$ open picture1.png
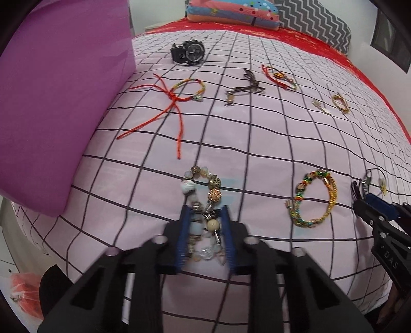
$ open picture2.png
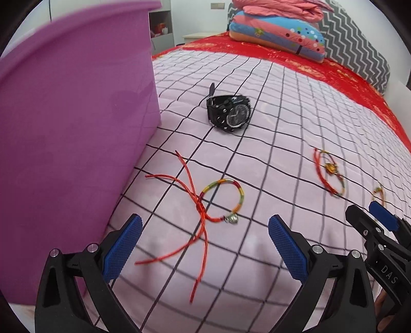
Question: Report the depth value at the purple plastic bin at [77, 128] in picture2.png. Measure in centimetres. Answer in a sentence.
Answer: The purple plastic bin at [77, 128] in picture2.png sits about 8.2cm away.

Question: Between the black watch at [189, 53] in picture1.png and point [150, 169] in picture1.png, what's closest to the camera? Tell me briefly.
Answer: point [150, 169] in picture1.png

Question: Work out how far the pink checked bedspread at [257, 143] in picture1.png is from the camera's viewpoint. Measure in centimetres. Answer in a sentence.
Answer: I'd estimate 15.1cm.

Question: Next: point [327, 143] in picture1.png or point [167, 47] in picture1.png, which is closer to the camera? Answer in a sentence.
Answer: Point [327, 143] in picture1.png is in front.

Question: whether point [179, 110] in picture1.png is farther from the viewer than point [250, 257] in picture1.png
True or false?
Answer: True

